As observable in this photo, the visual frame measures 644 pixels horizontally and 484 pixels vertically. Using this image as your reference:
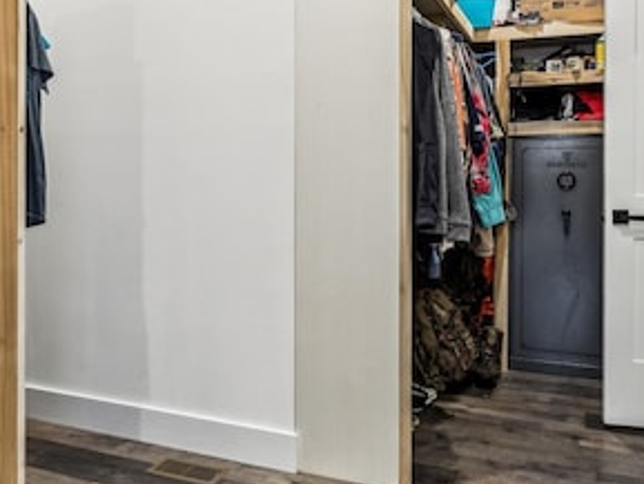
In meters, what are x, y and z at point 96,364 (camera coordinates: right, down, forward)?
(-0.92, 0.49, 2.60)

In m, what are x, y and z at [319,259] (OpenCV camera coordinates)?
(0.00, 0.05, 2.12)

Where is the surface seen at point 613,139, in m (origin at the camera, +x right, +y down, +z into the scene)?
(1.27, -0.45, 2.54)

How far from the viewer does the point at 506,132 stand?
3.23 metres

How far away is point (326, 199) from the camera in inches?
82.2

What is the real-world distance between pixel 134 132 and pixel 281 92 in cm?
68

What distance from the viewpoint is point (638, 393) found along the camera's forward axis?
2.58 metres

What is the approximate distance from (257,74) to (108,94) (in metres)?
0.70

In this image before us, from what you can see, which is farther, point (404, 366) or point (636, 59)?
point (636, 59)

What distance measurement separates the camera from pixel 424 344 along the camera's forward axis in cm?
290

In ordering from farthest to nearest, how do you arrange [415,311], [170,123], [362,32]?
[415,311]
[170,123]
[362,32]

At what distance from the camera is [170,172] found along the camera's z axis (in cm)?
237

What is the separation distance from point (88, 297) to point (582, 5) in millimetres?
2805

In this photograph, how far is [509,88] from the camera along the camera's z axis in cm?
323

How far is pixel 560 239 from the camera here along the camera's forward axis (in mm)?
3178

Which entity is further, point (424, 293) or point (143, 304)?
point (424, 293)

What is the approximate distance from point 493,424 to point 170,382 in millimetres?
1349

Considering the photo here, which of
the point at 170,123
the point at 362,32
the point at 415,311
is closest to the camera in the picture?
the point at 362,32

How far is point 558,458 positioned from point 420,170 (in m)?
1.20

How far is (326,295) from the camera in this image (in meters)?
2.12

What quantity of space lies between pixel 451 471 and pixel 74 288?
5.47 feet

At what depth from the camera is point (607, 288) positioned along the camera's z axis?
2.61m
